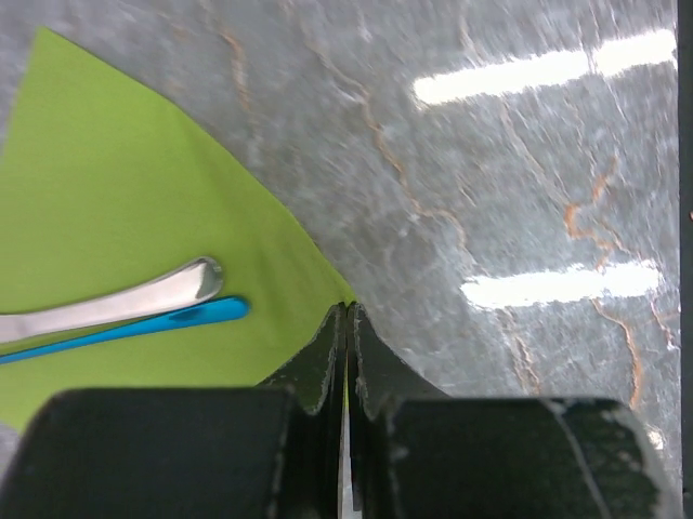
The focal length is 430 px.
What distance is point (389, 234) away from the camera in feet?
0.59

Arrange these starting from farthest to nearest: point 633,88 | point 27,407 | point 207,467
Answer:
point 27,407
point 633,88
point 207,467

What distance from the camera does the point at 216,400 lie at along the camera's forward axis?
0.03m

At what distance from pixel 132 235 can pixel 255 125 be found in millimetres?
78

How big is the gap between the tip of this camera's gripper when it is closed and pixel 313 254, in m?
0.05

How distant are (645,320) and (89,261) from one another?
250 millimetres

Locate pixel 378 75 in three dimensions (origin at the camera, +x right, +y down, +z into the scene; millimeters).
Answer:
(10, -74, 169)

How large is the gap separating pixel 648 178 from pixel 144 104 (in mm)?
209

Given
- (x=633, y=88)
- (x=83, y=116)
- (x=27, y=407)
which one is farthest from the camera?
(x=27, y=407)

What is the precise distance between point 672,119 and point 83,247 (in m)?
0.26

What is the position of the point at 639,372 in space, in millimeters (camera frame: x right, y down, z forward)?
(121, 47, 176)

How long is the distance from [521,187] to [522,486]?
15.7cm

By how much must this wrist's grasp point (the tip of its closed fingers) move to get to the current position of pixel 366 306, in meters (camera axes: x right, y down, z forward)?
(0.008, 0.002, 0.039)

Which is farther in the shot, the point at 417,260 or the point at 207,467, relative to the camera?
the point at 417,260

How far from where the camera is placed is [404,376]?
0.08 m

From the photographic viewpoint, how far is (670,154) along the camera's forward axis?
0.521 feet

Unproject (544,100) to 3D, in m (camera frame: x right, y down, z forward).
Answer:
(0.074, -0.062, 0.162)

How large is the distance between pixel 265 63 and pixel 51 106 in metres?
0.10

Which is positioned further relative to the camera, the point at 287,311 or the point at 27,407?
the point at 27,407

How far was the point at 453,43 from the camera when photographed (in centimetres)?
16.3

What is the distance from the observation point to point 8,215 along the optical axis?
0.673 feet

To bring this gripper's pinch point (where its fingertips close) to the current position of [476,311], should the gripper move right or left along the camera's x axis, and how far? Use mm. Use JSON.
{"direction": "right", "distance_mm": 55}

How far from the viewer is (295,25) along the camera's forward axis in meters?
0.17

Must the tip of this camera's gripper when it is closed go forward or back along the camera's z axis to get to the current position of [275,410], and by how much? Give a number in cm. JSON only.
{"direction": "back", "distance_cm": 11.3}

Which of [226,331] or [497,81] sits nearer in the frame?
[497,81]

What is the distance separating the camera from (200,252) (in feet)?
0.64

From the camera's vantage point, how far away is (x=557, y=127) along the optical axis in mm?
163
